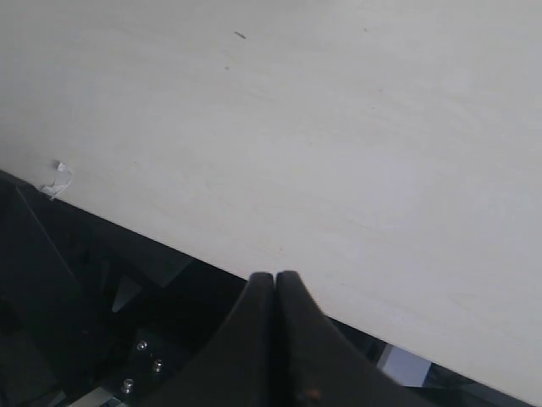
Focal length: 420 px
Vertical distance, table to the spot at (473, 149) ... 0.0 centimeters
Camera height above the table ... 36.2 centimeters
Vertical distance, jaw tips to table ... 24.9 centimeters
